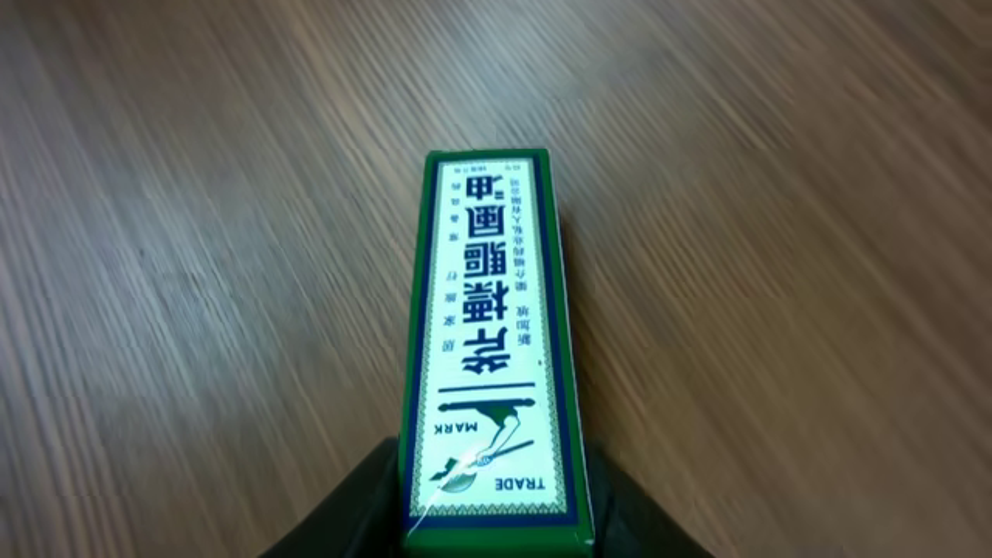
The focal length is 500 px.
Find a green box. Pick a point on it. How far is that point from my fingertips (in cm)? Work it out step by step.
Where the fingertips would meet: pixel (490, 462), depth: about 9.5 cm
Green box: pixel (493, 485), depth: about 7.6 cm
Forward = object depth - fingertip depth = 7.6 - 9.5 = -1.9 cm
Right of the fingertips: about 0.1 cm
Down from the fingertips: about -0.3 cm
Straight-line distance = sqrt(forward^2 + right^2 + down^2) = sqrt((-1.9)^2 + 0.1^2 + (-0.3)^2) = 1.9 cm
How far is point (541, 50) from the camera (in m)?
0.155
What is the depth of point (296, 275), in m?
0.161
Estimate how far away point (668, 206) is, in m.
0.141
